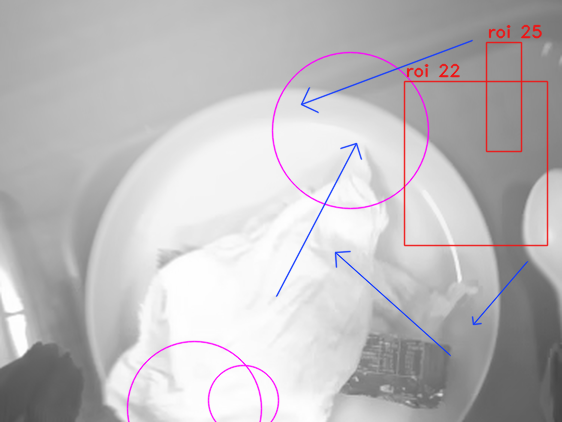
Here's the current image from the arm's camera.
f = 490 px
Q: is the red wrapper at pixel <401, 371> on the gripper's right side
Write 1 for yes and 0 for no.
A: 1
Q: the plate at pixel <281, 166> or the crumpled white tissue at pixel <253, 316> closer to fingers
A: The crumpled white tissue.
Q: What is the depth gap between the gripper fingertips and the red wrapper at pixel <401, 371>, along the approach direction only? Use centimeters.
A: 7.5 cm.
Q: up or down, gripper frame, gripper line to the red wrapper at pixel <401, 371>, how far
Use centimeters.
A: Down 7.8 cm.
